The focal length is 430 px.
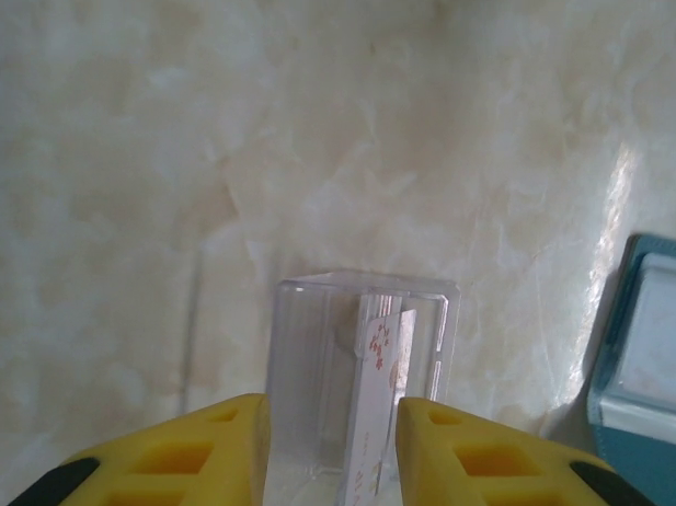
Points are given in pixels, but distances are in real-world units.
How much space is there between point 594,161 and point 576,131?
0.017 meters

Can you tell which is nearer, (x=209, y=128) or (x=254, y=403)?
(x=254, y=403)

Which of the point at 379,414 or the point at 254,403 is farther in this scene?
the point at 379,414

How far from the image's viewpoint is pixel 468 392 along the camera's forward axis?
0.719ft

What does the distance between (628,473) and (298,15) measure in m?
0.264

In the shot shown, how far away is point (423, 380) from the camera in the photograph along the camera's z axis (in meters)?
0.219

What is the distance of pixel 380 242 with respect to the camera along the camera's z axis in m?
0.217

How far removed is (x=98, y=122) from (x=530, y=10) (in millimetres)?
222

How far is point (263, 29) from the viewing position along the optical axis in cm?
21.3

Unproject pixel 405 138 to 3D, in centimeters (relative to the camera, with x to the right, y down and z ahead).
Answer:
(3.4, -5.7, 21.5)

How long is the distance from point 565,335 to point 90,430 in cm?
25.2

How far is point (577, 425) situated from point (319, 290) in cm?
14.9

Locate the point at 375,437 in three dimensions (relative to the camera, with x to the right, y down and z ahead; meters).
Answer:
(0.017, 0.084, 0.195)

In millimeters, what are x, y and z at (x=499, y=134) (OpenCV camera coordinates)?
(79, -59, 214)

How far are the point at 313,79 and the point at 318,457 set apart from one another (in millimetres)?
192

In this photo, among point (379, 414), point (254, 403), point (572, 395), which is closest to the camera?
point (254, 403)

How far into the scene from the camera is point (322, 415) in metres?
0.220

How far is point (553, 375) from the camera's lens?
0.716 ft

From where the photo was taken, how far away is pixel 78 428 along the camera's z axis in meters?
0.222

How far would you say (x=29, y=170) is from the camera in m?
0.217

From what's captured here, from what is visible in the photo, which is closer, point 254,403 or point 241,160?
point 254,403

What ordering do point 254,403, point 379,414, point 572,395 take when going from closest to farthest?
1. point 254,403
2. point 379,414
3. point 572,395

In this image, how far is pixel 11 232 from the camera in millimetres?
219
